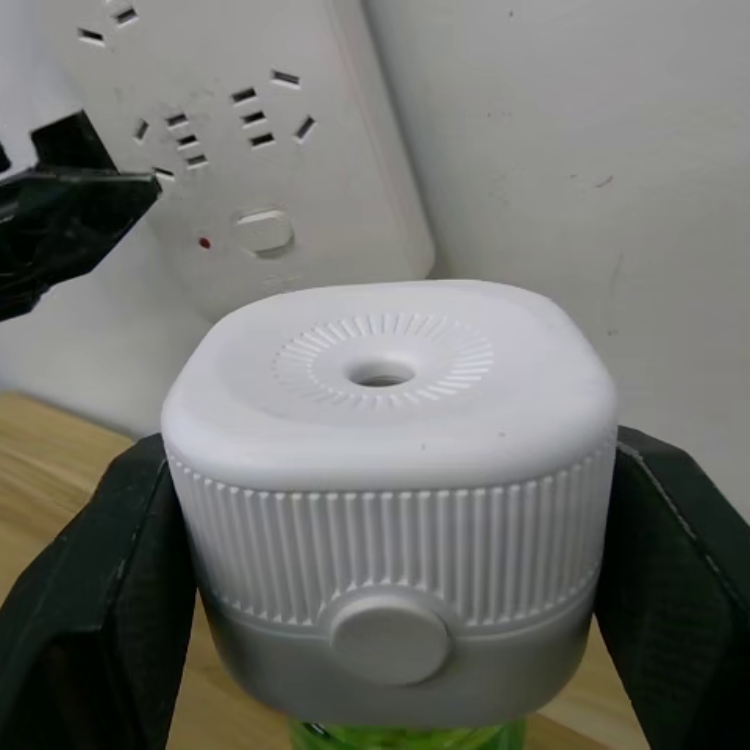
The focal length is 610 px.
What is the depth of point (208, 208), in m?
0.195
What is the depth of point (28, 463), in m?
0.495
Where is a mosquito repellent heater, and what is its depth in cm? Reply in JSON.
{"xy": [391, 449], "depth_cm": 6.1}
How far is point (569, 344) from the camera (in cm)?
7.9
